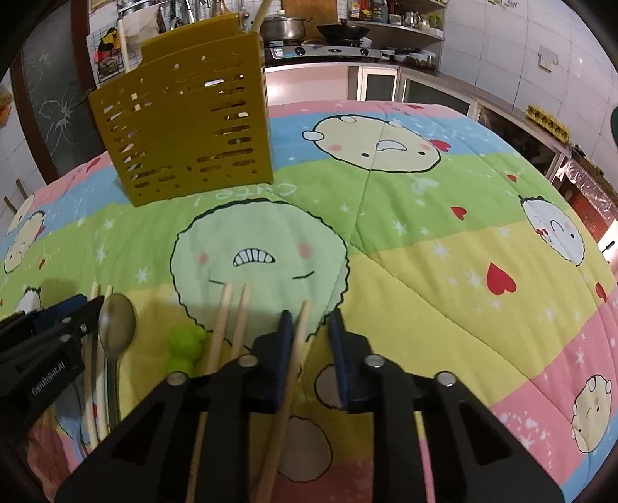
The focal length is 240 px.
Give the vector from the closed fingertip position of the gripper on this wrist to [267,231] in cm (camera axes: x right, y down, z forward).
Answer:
(-2.9, -5.2, 2.8)

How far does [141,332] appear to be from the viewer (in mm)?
112

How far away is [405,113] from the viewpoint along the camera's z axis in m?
0.295

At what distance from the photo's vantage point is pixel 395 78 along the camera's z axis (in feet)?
3.628

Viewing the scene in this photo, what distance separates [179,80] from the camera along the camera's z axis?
0.117 m

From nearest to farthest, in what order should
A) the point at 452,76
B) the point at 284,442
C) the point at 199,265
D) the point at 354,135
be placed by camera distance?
the point at 284,442, the point at 199,265, the point at 354,135, the point at 452,76

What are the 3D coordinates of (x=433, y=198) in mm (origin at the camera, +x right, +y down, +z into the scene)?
(101, -45, 172)

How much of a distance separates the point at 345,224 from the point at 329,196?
0.105 feet

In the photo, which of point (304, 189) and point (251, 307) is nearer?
point (251, 307)

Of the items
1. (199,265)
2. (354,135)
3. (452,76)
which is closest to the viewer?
(199,265)

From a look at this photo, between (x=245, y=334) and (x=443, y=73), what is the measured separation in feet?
6.845

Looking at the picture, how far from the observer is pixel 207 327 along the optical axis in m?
0.118

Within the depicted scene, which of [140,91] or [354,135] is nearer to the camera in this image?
[140,91]

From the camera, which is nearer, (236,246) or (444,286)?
(444,286)

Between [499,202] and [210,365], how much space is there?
25.8 cm

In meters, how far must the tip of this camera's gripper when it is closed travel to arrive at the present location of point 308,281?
0.022

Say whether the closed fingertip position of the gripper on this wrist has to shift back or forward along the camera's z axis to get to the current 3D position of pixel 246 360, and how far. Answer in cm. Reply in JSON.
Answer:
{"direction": "back", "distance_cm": 5.2}

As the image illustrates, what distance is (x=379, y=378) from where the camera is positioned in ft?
0.227

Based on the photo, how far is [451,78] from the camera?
104.1cm

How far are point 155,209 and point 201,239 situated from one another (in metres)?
0.075

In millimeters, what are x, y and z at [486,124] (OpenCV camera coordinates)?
(927, -683, 852)

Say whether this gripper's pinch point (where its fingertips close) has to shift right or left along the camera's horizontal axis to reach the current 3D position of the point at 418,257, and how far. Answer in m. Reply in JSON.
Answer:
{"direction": "right", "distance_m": 0.068}

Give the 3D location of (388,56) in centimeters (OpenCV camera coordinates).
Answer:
(59.6, -148.8, 126.1)

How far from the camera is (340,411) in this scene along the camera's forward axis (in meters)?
0.091

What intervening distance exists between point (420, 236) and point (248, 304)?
11.8 centimetres

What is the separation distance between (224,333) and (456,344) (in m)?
0.126

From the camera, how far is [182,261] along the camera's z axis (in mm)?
142
